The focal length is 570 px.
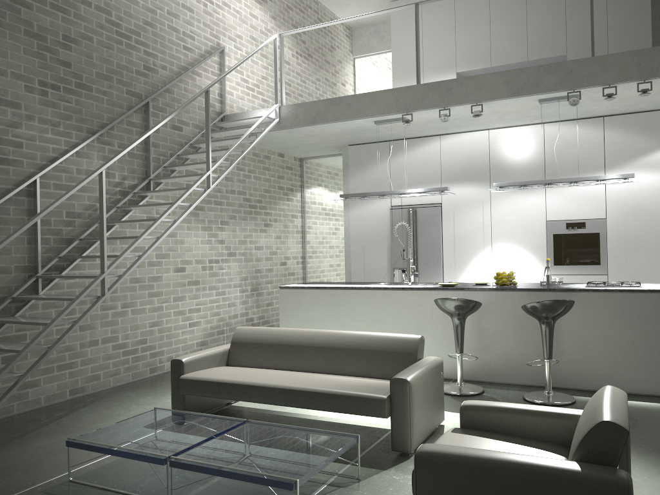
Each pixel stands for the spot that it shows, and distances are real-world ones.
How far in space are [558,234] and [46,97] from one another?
6071mm

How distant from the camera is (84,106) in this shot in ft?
19.1

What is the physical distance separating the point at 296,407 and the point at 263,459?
3.31ft

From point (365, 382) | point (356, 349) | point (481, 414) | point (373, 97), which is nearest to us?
point (481, 414)

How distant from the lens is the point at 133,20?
645 cm

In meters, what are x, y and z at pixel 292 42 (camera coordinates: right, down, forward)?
(-0.64, -3.46, 9.63)

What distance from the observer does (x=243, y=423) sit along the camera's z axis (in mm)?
3858

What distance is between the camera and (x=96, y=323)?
5.90m

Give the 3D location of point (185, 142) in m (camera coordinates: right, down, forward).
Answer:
(-1.82, -1.32, 7.18)

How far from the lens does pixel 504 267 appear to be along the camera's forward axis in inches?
301

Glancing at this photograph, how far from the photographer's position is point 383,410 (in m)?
3.83

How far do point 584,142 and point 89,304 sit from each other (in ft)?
20.1

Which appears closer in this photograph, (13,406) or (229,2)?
(13,406)

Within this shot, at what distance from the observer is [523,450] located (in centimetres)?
278

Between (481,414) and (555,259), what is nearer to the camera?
(481,414)

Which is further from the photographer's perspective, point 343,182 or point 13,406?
point 343,182

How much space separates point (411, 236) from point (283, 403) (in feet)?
14.6

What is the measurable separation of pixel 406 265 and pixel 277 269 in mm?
2102

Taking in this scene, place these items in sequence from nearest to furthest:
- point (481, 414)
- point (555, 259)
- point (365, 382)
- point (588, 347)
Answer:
point (481, 414)
point (365, 382)
point (588, 347)
point (555, 259)

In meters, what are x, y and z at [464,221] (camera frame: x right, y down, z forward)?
(1.85, -0.36, 7.88)

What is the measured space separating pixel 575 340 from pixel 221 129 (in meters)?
5.09

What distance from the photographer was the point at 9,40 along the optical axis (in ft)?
16.8

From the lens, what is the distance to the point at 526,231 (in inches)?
295
